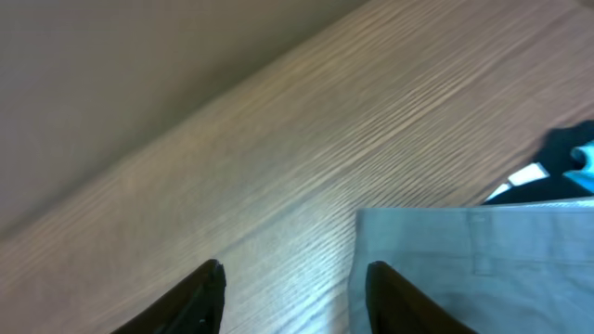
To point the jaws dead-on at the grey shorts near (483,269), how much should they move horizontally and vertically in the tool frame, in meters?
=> 0.15 to the right, 0.10 down
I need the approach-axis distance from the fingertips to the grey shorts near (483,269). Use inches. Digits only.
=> 4
